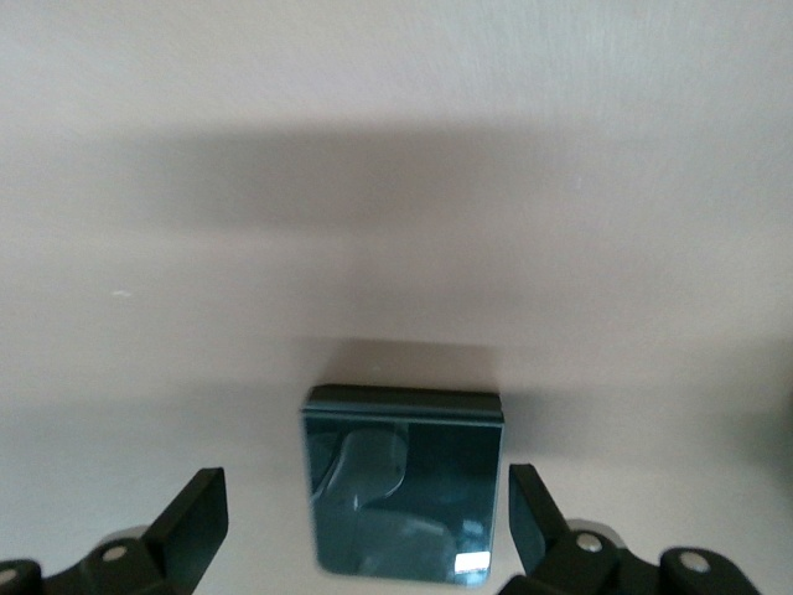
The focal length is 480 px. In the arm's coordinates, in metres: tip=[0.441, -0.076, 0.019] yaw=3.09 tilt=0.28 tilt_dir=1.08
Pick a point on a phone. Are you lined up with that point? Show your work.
Phone: pixel (403, 484)
Going straight down, the gripper lands at: (372, 453)
Offset right in the image ≈ 0.011 m
Offset up in the image ≈ -0.013 m
Image right, in the arm's axes = (cos(yaw), sin(yaw)) = (cos(3.09), sin(3.09)) = (-0.999, 0.052)
Image up, in the arm's axes = (-sin(yaw), cos(yaw)) = (-0.052, -0.999)
Move = offset right × image right + offset up × image up = 0.011 × (-0.999, 0.052) + (-0.013) × (-0.052, -0.999) = (-0.010, 0.014) m
New position = tip + move = (0.441, -0.076) + (-0.010, 0.014) = (0.431, -0.062) m
Length of the move = √((-0.010)² + 0.014²) = 0.017 m
Lined up (within 0.02 m)? 0.017 < 0.02, so yes
